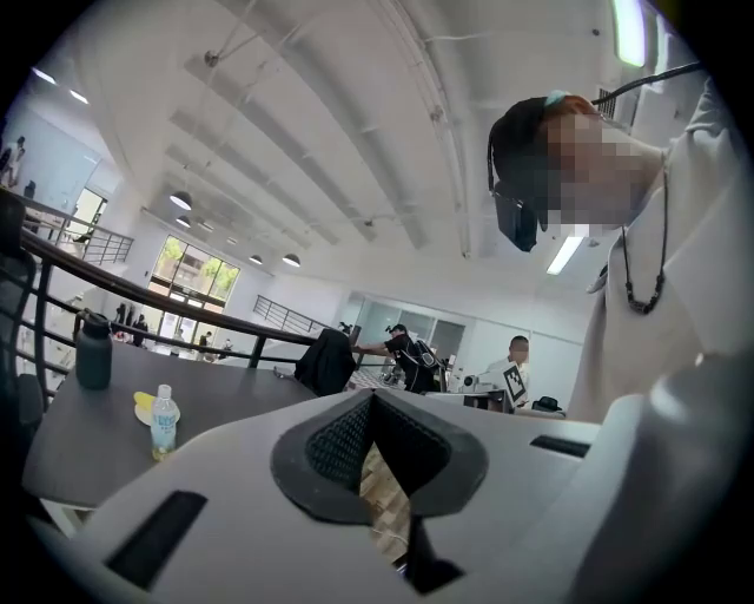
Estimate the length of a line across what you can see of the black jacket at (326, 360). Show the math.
Physical size ≈ 32.0 cm
Edges: (309, 347), (348, 378)
Size in pixels = √((348 - 309)² + (378 - 347)²) = 50 px
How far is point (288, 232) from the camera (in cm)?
512.2
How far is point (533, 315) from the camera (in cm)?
277.0
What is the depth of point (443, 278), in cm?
365.0
